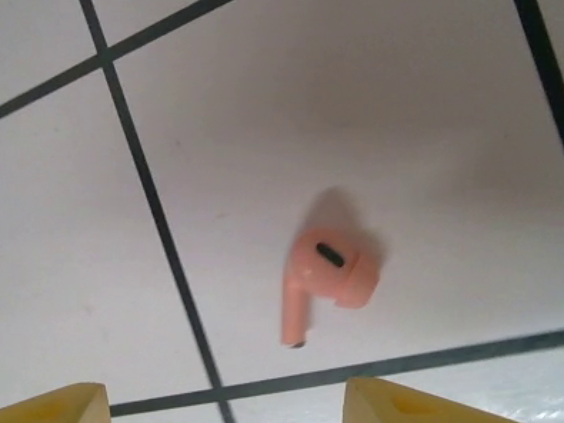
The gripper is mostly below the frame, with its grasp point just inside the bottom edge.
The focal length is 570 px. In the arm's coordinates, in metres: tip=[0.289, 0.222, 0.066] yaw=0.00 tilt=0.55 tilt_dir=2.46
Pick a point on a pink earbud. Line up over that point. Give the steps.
Pink earbud: pixel (326, 266)
Spot straight below the gripper: (319, 311)
Gap right in the image ~ 0.004 m
Gap up in the image ~ 0.013 m
Image right, in the arm's axes = (cos(yaw), sin(yaw)) = (cos(0.00), sin(0.00)) = (1.000, 0.000)
Image up, in the arm's axes = (-sin(yaw), cos(yaw)) = (0.000, 1.000)
Move = gap right * image right + gap up * image up = 0.004 * (1.000, 0.000) + 0.013 * (0.000, 1.000) = (0.004, 0.013) m
Target = tip + move = (0.289, 0.222) + (0.004, 0.013) = (0.293, 0.235) m
Distance to move = sqrt(0.004**2 + 0.013**2) = 0.014 m
Already lined up (within 0.02 m)? 0.014 < 0.02, so yes
